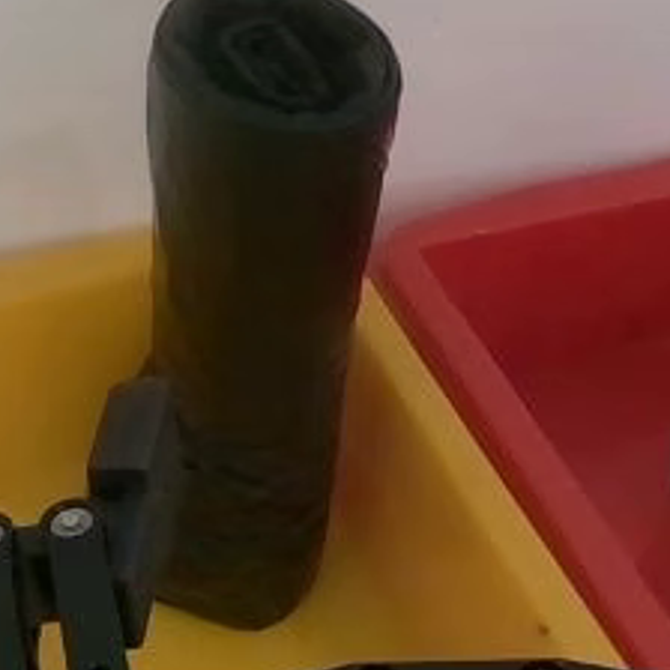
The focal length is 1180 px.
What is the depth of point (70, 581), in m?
0.142
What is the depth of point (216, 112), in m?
0.194
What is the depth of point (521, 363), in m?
0.379
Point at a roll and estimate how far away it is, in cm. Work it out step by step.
Position in the image: (261, 303)
Edges: (154, 285), (355, 318)
Size in the image = √((355 − 154)² + (318 − 285)²) = 204 px
Physical size ≈ 4.0 cm
Depth = focal length × physical size ÷ size in the image = 1180 × 4.0 ÷ 204 = 23.1 cm
